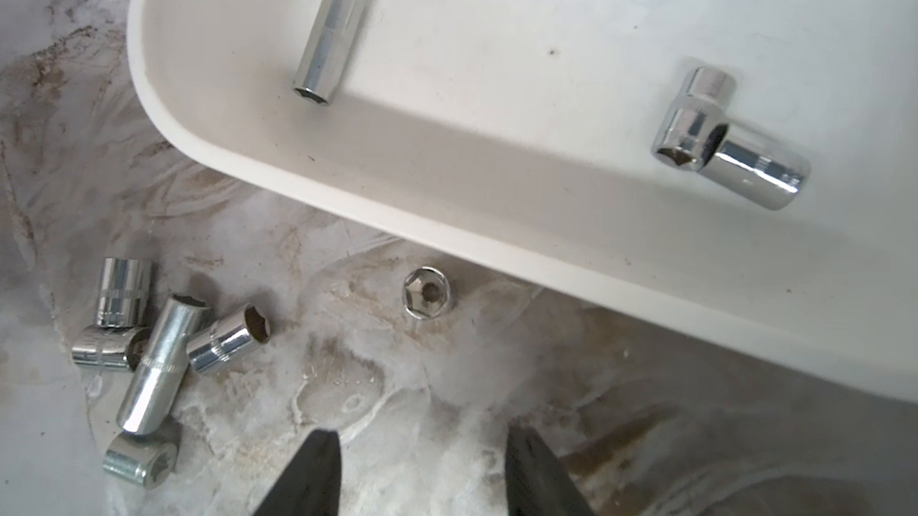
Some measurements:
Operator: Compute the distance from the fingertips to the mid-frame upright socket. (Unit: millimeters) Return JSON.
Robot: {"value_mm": 73}
